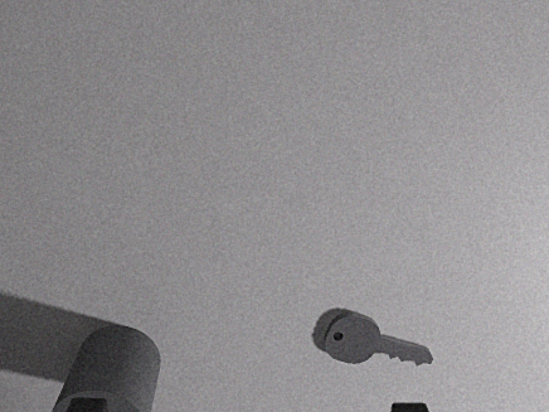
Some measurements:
Q1. When you look at this photo, can you tell me which of the two, pixel (547, 40) or the key located at (368, 342), is positioned farther away from the camera that took it?
A1. The key located at (368, 342) is the more distant one.

Q2. Which is the more faraway one, pixel (297, 318) or the cylinder located at (120, 379)?
A2. That's pixel (297, 318).

Q3. How far is the cylinder located at (120, 379) to pixel (249, 289)?
A3. About 0.059m apart.

Q4. how far away is pixel (150, 52) from the key located at (368, 342)
A4. 0.138m

Q5. Could you check if pixel (150, 52) is closer to the camera than 0.1m?
A5. No.

Q6. How much is the distance from pixel (297, 318) to pixel (547, 40)?
A6. The distance is about 0.135m.

Q7. Depth order question: does pixel (212, 347) come after pixel (149, 95) going away from the camera?
A7. Yes.

